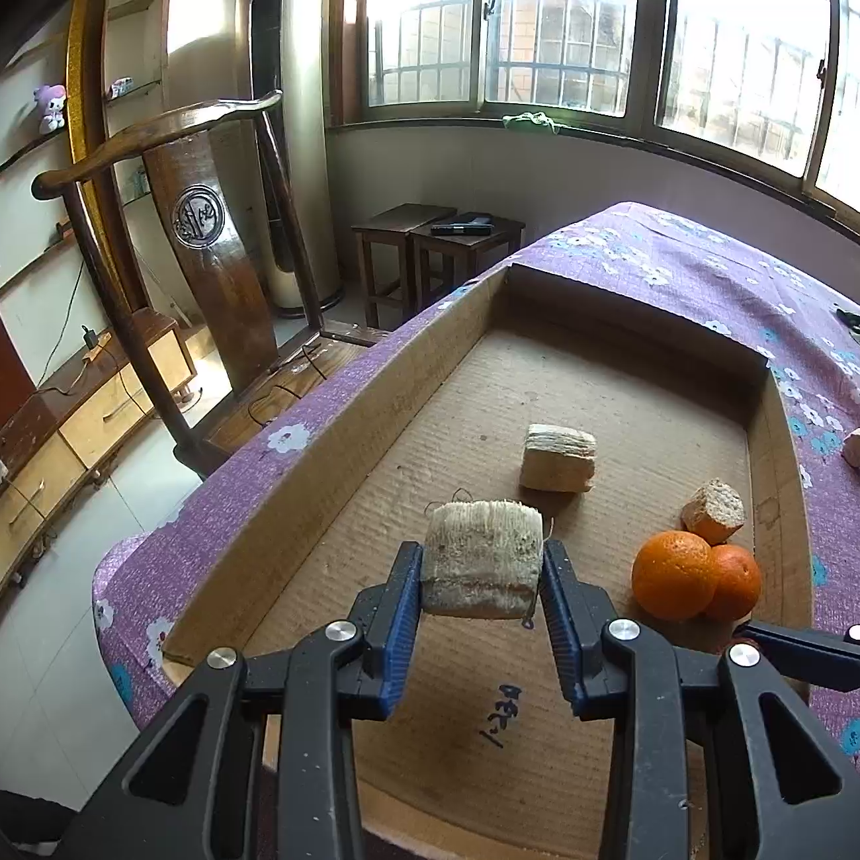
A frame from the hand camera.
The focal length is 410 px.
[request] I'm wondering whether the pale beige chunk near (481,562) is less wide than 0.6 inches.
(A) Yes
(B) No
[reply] (B) No
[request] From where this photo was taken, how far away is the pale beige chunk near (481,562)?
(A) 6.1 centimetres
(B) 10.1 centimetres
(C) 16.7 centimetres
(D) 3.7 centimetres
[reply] (B) 10.1 centimetres
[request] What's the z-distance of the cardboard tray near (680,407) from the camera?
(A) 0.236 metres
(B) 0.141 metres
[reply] (A) 0.236 metres
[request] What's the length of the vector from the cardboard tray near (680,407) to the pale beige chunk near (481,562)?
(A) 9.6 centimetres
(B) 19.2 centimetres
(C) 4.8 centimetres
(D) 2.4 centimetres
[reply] (B) 19.2 centimetres
